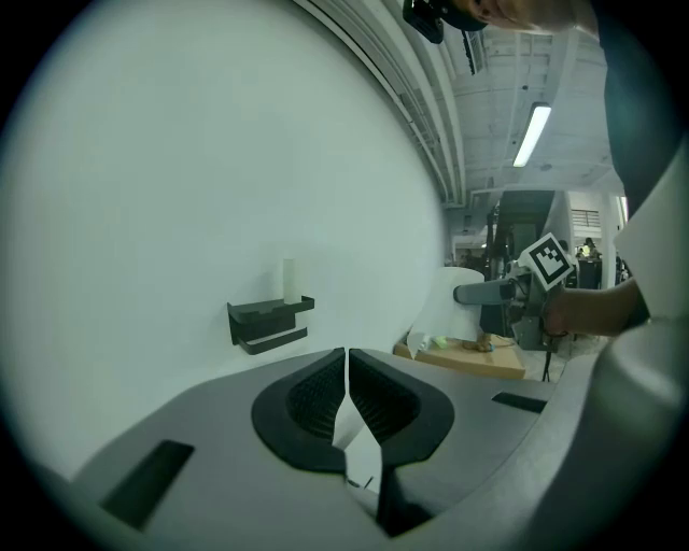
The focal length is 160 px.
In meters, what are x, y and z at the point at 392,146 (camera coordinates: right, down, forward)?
(0.349, -0.944, 0.998)

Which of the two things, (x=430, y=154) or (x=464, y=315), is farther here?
(x=430, y=154)

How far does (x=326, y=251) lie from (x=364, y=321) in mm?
380

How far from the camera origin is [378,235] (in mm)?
807

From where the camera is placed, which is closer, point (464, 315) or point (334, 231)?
point (464, 315)

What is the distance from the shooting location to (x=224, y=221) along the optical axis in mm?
287

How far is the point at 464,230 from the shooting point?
167.46 inches

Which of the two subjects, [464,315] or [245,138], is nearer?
[464,315]

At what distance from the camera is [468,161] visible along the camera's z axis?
7.195ft

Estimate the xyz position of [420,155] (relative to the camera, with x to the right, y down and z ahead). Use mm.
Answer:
(989, -1564, 1748)

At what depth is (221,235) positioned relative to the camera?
0.29 meters

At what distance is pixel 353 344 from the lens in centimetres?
66.1

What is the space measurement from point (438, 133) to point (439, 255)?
195.5cm

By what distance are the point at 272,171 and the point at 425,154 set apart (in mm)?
2340

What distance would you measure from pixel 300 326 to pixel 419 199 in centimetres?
167.7

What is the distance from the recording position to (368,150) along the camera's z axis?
73.0cm

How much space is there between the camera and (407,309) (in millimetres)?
1223

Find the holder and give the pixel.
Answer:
(269, 322)
